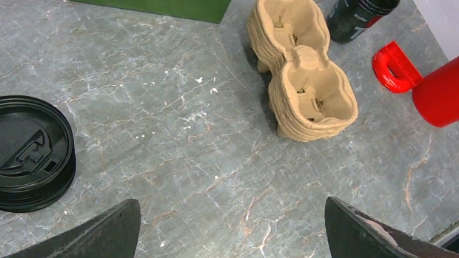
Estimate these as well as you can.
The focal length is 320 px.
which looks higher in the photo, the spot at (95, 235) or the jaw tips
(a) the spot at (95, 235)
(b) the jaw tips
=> (b) the jaw tips
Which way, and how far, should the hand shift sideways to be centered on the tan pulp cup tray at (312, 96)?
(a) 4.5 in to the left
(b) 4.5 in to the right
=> (b) 4.5 in to the right
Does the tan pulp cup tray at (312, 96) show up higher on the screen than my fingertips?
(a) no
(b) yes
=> (b) yes
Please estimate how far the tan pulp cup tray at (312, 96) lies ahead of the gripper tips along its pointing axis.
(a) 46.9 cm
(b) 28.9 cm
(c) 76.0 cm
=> (b) 28.9 cm
